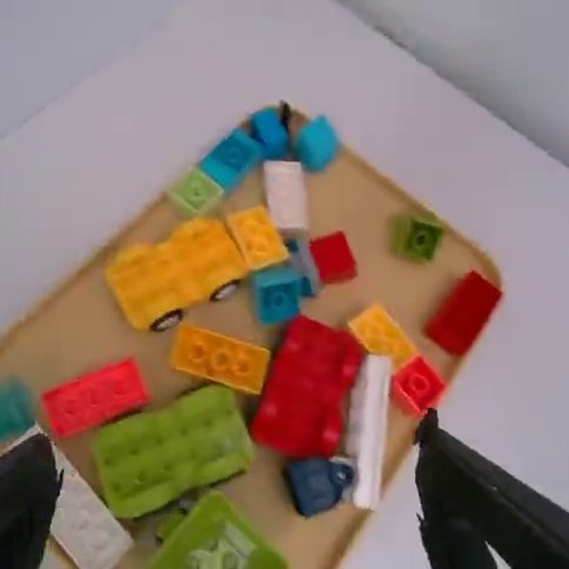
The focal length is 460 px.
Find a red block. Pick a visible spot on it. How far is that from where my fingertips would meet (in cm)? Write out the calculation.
Where the fingertips would meet: pixel (237, 457), depth ≈ 9.5 cm
Red block: pixel (113, 390), depth ≈ 31.1 cm
Ahead = object depth - fingertip depth = 31.1 - 9.5 = 21.6 cm
Right of the fingertips ≈ -8.3 cm
Down from the fingertips ≈ 3.4 cm
Distance = sqrt(ahead^2 + right^2 + down^2) = sqrt(21.6^2 + (-8.3)^2 + 3.4^2) = 23.4 cm
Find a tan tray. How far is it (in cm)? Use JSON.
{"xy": [76, 332], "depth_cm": 33.5}
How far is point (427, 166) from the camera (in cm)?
44.1
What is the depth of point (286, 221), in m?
0.378
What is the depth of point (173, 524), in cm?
28.0
